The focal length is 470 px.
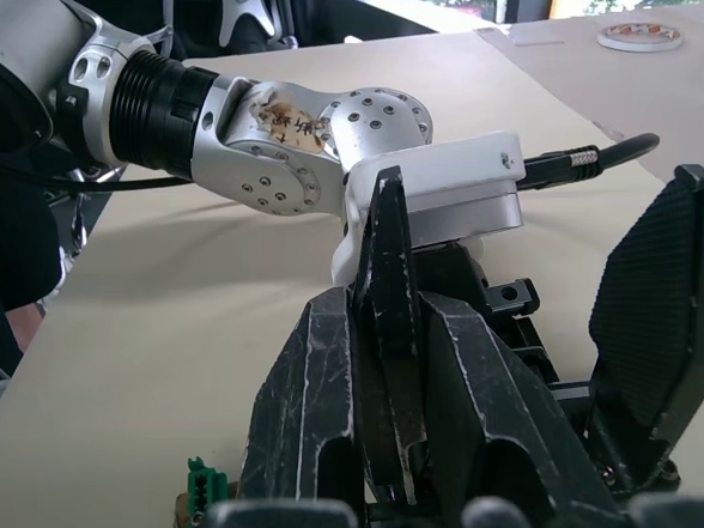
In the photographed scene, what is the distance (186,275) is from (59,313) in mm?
68

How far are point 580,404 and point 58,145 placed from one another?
0.813ft

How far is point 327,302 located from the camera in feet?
0.275

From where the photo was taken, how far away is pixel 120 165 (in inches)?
9.34

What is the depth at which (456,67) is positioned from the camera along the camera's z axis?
490mm

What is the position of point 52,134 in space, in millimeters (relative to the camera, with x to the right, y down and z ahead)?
(-144, -62, 220)

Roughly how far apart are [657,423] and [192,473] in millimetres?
140

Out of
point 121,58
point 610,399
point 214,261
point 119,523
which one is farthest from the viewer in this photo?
point 214,261

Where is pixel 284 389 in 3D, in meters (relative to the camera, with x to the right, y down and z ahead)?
(-0.009, 0.017, 0.064)

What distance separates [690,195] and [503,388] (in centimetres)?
4.3

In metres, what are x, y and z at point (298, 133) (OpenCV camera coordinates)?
(-0.025, -0.060, 0.215)

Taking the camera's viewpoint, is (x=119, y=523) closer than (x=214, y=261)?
Yes

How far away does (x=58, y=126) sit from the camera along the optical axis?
0.216 metres

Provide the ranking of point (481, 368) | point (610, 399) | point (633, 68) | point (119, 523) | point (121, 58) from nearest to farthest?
point (481, 368), point (610, 399), point (119, 523), point (121, 58), point (633, 68)

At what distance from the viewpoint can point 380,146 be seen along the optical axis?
0.655 feet

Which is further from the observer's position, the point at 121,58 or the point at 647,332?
the point at 121,58

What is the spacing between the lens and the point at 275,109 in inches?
8.55

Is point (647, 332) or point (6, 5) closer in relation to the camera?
point (647, 332)

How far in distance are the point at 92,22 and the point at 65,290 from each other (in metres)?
0.144

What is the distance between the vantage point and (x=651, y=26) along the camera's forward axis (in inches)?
21.19

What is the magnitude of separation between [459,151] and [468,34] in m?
0.543

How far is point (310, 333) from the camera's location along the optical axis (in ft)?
0.242

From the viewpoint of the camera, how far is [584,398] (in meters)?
0.112
